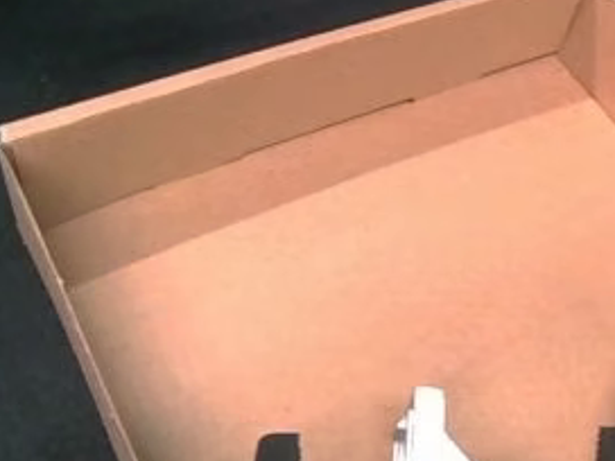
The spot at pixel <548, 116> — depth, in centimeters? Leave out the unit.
31
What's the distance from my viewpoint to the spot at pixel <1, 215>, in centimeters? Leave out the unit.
26
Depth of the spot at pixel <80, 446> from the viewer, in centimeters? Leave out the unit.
22
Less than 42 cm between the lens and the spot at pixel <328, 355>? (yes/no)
yes
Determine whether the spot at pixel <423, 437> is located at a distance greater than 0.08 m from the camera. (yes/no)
yes
